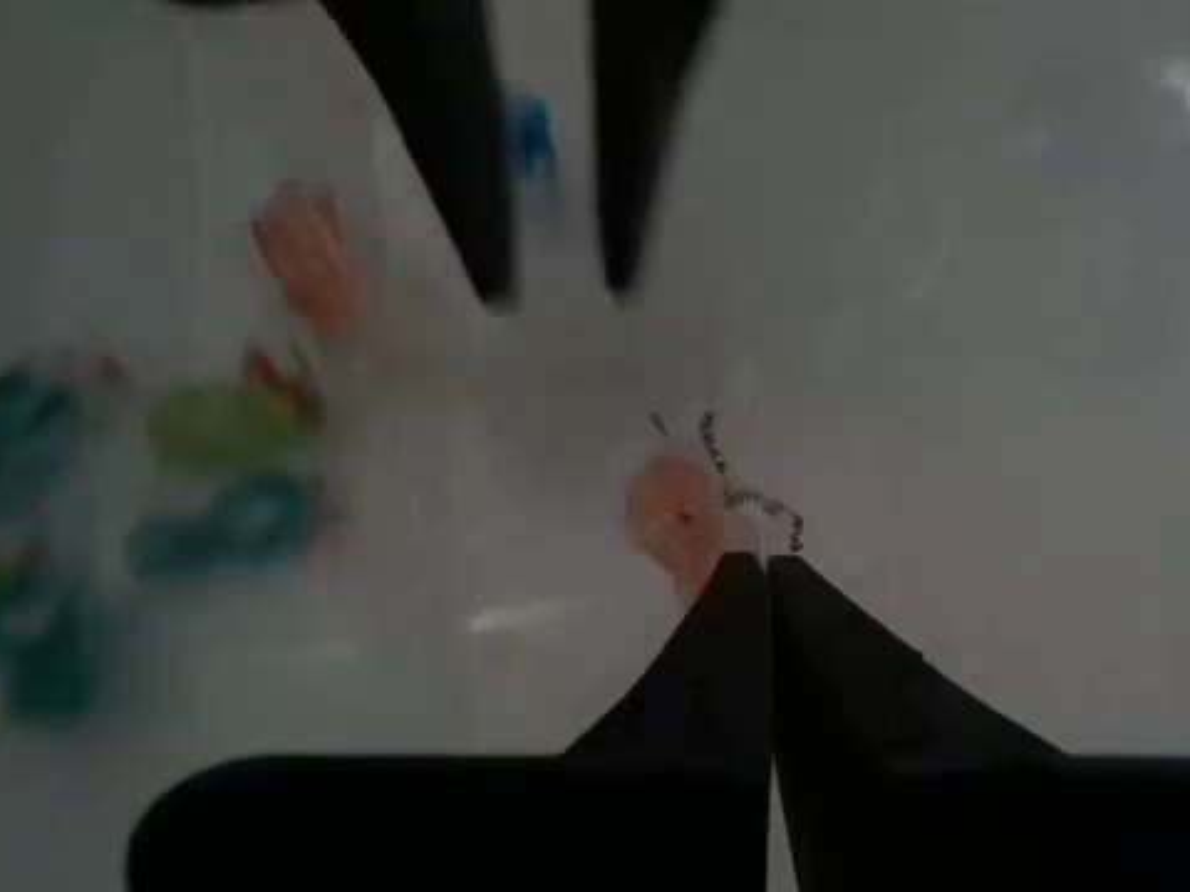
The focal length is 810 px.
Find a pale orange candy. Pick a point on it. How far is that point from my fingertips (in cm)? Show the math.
Where the fingertips would meet: pixel (768, 587), depth ≈ 10.9 cm
Pale orange candy: pixel (675, 491), depth ≈ 23.7 cm
Ahead = object depth - fingertip depth = 23.7 - 10.9 = 12.8 cm
Right of the fingertips ≈ -1.5 cm
Down from the fingertips ≈ -0.6 cm
Total distance = sqrt(ahead^2 + right^2 + down^2) = sqrt(12.8^2 + (-1.5)^2 + (-0.6)^2) = 12.9 cm
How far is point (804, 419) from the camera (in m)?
0.248
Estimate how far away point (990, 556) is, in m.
0.238
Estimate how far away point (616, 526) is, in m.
0.233
